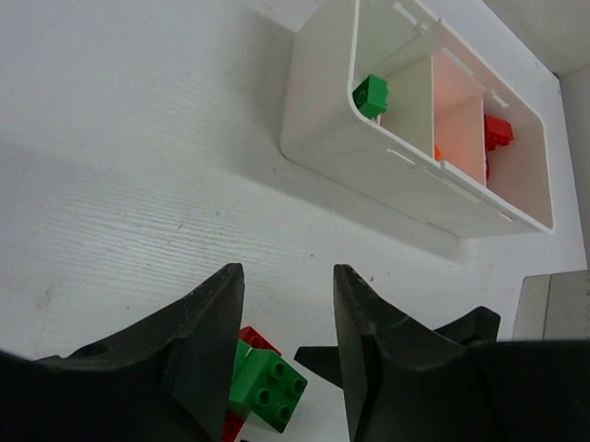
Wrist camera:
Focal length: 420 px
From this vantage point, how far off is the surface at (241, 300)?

I'd say 14.1 centimetres.

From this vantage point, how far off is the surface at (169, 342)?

I'd say 7.8 centimetres.

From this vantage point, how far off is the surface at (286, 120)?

I'd say 33.4 centimetres.

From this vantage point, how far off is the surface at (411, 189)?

I'd say 35.3 centimetres.

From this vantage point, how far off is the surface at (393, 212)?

I'd say 40.8 centimetres.

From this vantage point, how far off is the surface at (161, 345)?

I'd say 7.6 centimetres.

